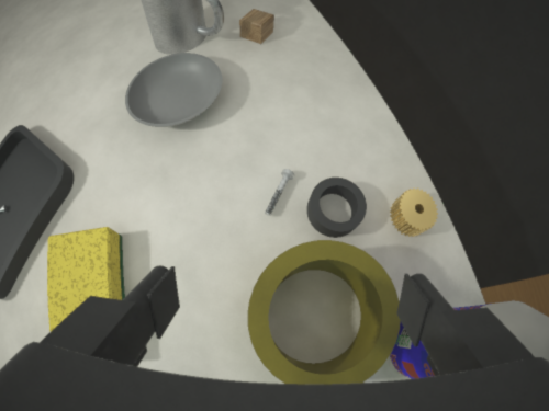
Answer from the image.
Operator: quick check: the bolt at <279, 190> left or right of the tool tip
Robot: left
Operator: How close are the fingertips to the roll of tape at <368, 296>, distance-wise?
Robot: 10.6 cm
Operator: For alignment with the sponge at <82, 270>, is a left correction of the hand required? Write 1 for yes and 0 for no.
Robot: 1
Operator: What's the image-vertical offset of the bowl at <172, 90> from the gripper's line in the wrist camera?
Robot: up: 12.1 cm
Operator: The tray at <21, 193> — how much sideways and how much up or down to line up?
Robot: left: 28.7 cm and up: 3.1 cm
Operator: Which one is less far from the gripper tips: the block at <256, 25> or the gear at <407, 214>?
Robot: the gear
